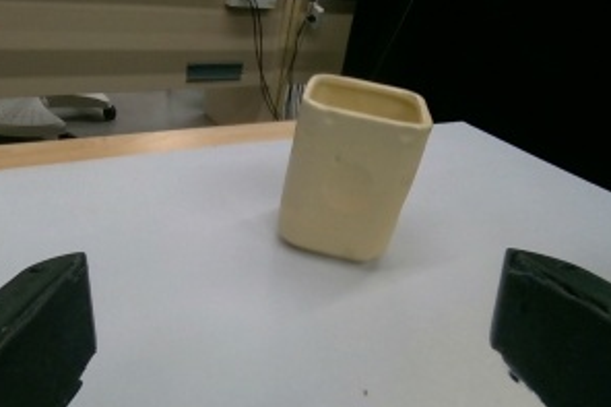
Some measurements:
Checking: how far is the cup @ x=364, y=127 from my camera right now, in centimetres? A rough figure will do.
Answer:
approximately 27 centimetres
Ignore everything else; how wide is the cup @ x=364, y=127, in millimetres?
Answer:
approximately 79 millimetres
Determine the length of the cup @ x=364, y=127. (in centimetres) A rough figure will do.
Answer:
approximately 13 centimetres
